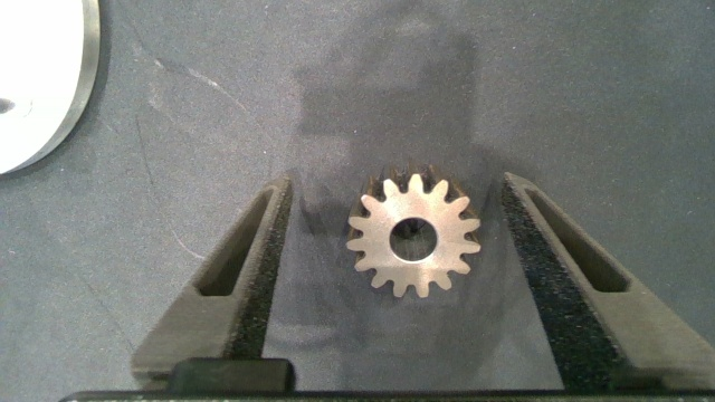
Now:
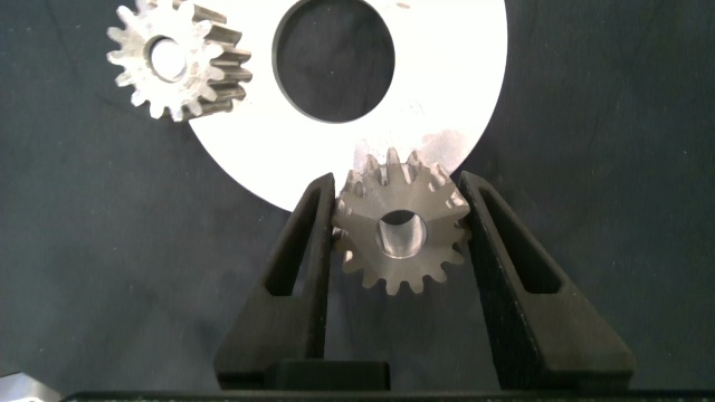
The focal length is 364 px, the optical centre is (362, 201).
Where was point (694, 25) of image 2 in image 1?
out of view
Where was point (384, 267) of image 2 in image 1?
moved
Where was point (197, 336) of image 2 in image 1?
out of view
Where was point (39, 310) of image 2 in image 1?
out of view
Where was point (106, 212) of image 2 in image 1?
out of view
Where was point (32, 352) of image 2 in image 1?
out of view
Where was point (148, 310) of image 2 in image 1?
out of view
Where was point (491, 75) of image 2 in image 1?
out of view
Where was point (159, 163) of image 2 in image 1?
out of view
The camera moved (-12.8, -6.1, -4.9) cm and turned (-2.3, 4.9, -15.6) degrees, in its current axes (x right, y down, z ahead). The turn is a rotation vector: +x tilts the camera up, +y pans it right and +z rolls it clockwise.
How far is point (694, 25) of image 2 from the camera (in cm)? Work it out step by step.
In image 1: out of view, so can't triangulate
Depth ~ 13.9 cm
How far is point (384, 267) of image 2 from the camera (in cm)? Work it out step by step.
In image 1: it moved, so can't triangulate
Depth ~ 10.7 cm
